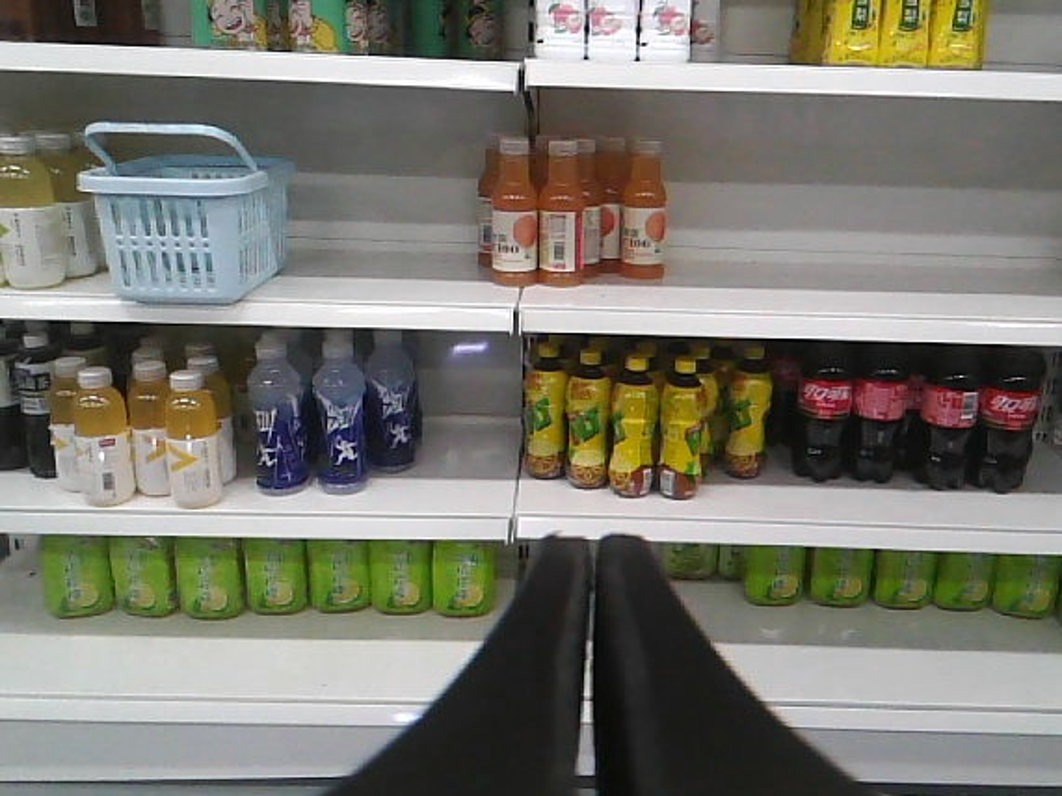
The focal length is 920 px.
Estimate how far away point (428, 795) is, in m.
0.064
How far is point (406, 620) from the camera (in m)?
1.459
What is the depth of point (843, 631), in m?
1.463
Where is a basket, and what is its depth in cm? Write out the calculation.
Location: (179, 235)
Opposite edges: (94, 212), (286, 216)
Size in the image = sqrt((286 - 94)^2 + (216 - 212)^2) = 192 px
True size ≈ 24.8 cm
Depth = focal length * true size / size in the image = 920 * 24.8 / 192 = 118.8 cm
